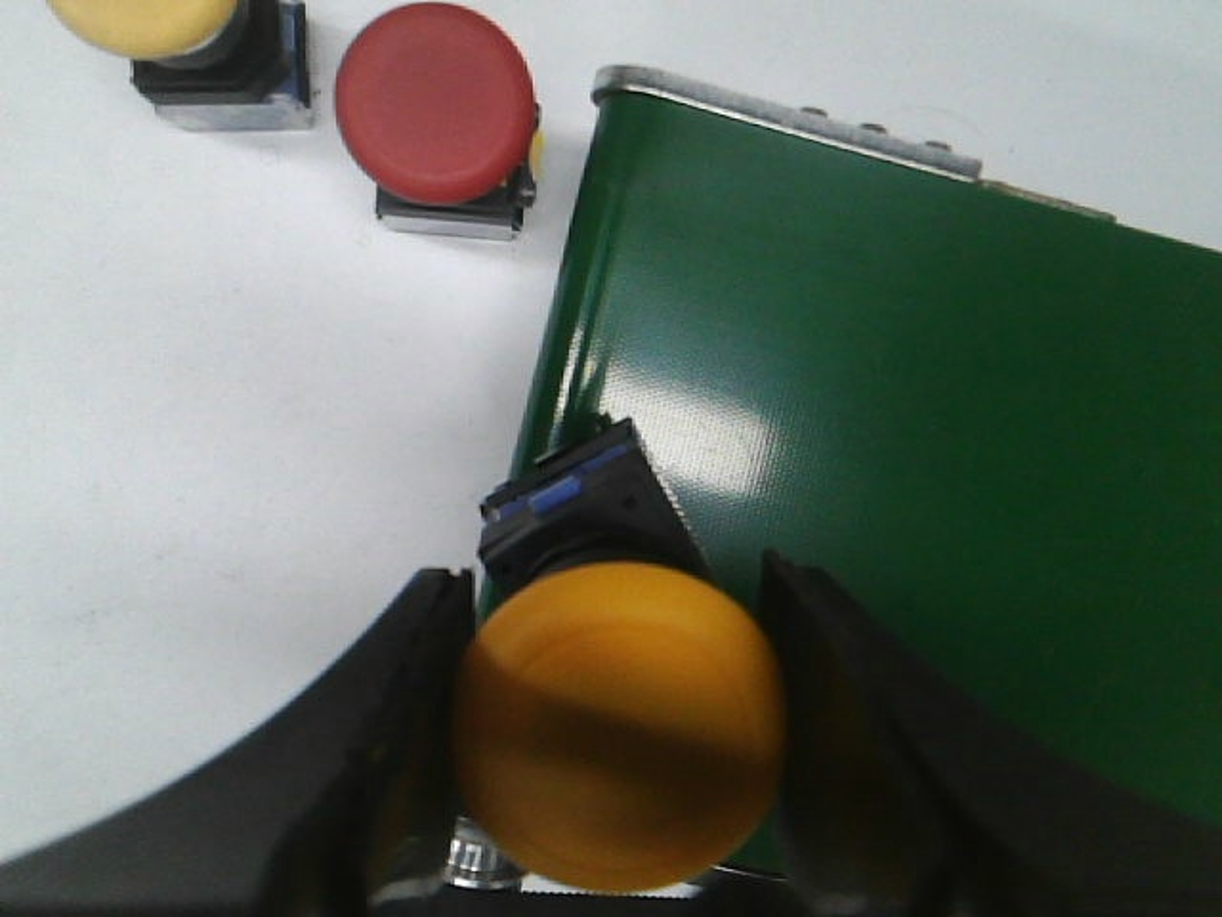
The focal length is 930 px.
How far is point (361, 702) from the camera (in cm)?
8.4
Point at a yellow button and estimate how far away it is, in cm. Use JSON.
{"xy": [621, 707], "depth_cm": 10.0}
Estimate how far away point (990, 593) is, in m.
0.202
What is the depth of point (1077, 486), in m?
0.203
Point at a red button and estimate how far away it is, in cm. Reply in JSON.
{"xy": [434, 94], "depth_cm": 18.1}
